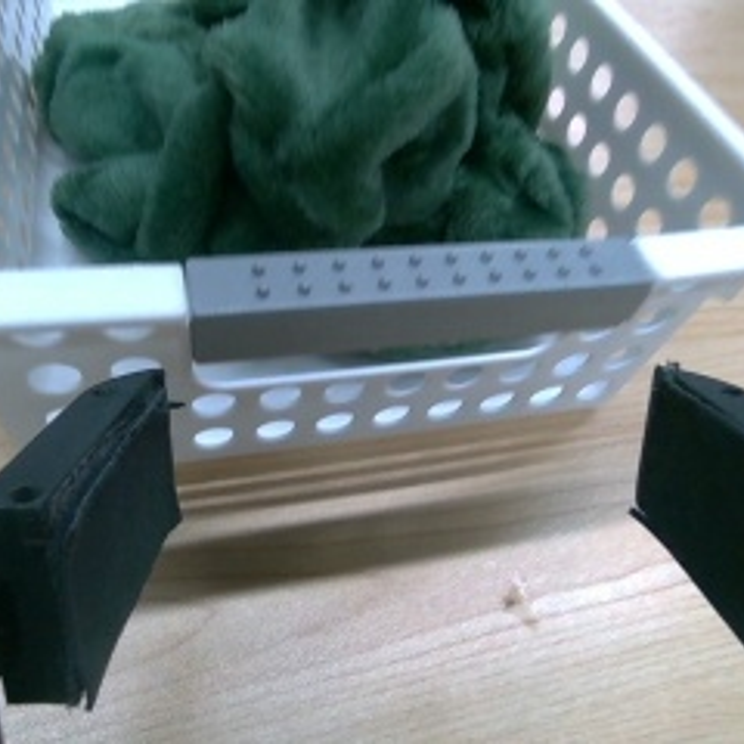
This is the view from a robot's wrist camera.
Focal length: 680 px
Left or right: which way does the grey handle at 420,292 travel to reach the cloth at 302,125 in this shot?
(a) left (b) right
Answer: (a)
In screen terms, is the grey handle at 420,292 up or down from the cloth at 302,125?
(a) up (b) down
Answer: (b)
Is the grey handle at 420,292 broader than 0.033m?
(a) No (b) Yes
Answer: (a)
